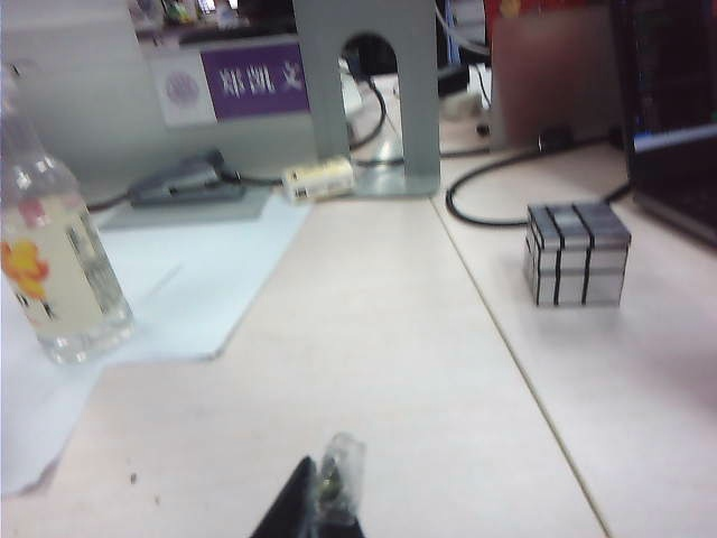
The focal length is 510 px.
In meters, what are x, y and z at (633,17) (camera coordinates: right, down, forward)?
(0.243, -0.227, 0.463)

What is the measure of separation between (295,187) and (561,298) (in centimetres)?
32.4

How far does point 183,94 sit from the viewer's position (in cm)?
59.5

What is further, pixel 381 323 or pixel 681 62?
pixel 681 62

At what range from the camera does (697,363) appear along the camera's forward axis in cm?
31.1

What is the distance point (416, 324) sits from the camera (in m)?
0.37

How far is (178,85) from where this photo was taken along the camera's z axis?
0.59 meters

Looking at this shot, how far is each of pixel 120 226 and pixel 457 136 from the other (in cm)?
47.2

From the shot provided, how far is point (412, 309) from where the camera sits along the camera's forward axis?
38.8 cm

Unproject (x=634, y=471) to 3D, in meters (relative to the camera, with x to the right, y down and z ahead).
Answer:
(0.133, 0.101, 0.252)

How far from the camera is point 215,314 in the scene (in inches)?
16.07

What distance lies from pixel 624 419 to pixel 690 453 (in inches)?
1.32

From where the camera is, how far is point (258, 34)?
23.45 inches

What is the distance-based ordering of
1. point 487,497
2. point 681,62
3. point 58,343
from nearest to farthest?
point 487,497
point 58,343
point 681,62

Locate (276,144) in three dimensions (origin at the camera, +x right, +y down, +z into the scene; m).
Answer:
(-0.110, -0.153, 0.631)

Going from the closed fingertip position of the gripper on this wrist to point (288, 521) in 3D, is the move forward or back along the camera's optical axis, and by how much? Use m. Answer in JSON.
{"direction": "back", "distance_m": 0.017}

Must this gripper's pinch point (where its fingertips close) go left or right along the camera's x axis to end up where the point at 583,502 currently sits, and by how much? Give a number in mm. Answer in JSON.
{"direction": "right", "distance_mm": 112}

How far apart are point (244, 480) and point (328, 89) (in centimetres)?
45.3

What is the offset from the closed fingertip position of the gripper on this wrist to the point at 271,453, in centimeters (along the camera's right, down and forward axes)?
(-4.3, 6.6, 18.8)

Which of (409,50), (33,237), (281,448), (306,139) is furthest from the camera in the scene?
(306,139)

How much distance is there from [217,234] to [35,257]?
219mm

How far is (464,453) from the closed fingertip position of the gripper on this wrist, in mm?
196

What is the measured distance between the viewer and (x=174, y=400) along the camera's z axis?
32.8 centimetres

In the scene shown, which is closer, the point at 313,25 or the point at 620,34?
the point at 620,34

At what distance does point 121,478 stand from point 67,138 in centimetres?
48.9

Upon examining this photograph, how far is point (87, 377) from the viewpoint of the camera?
35.6 centimetres
